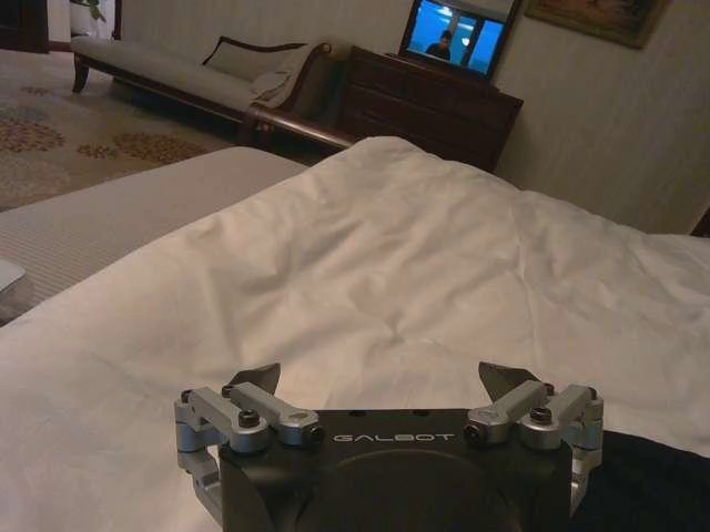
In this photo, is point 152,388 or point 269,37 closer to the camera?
point 152,388

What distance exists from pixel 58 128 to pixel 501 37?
2853mm

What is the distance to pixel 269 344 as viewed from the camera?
419mm

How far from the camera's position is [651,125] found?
9.958 feet

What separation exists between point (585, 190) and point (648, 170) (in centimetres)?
42.8

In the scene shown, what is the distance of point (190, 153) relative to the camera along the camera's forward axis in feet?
8.883

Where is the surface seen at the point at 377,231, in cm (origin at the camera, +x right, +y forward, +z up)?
(3.4, 73.5, 6.6)

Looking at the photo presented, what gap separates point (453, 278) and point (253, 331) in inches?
13.54

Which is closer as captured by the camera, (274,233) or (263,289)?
(263,289)

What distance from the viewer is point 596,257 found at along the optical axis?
98.6 centimetres

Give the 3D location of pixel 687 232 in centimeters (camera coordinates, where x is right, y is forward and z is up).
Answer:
(243.4, 320.6, 28.3)

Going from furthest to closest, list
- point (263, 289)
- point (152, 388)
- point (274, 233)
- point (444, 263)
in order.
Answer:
1. point (444, 263)
2. point (274, 233)
3. point (263, 289)
4. point (152, 388)

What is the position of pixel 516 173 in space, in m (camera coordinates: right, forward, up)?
(1.221, 3.352, 0.746)

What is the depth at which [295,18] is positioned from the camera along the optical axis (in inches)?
129.63

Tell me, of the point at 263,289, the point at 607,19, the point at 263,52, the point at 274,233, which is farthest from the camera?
the point at 263,52

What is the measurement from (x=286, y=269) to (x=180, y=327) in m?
0.190

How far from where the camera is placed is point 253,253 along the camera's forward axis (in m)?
0.530

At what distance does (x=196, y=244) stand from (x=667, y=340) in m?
0.719

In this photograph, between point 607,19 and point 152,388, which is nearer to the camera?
point 152,388

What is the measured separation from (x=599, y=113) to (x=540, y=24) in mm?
740

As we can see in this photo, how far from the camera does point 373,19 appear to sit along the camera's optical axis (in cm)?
317.7

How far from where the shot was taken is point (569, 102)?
10.152 ft

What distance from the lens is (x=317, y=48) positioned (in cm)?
265.3
